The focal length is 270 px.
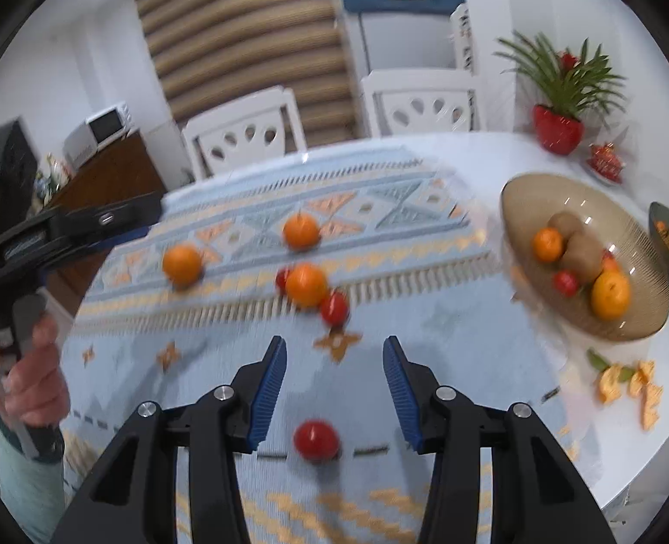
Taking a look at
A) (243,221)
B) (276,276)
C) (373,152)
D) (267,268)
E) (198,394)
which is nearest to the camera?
(198,394)

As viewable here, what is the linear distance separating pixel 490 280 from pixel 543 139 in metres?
0.572

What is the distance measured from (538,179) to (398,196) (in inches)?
8.56

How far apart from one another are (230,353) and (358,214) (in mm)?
243

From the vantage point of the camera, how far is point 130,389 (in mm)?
231

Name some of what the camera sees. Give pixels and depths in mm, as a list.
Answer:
- white table [475,156]: 476 mm
- lone tomato [315,440]: 156 mm
- bowl [522,199]: 280 mm

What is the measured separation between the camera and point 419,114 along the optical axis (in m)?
0.637

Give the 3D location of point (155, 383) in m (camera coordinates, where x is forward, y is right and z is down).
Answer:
(0.235, -0.205, 0.127)

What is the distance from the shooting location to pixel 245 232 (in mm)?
388

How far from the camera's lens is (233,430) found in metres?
0.063

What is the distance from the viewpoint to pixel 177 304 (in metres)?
0.315

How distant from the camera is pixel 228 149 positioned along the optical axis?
0.718m

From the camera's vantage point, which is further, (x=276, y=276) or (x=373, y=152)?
(x=373, y=152)

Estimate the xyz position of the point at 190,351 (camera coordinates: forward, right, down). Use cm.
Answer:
(25.9, -16.2, 8.9)

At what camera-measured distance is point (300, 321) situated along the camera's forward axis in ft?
0.869

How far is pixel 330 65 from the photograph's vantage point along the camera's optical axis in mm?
1360

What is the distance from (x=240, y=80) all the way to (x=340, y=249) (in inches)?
69.01

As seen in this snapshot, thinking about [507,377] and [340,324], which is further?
[340,324]
